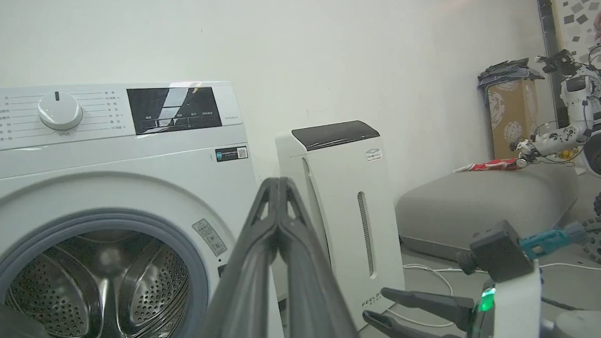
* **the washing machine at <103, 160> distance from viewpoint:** 38.4 centimeters.
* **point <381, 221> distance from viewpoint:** 98.5 centimeters.
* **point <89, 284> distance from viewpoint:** 40.2 centimeters.
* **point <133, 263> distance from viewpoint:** 43.6 centimeters.
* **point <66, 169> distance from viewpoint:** 35.8 centimeters.
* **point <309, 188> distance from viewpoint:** 83.6 centimeters.
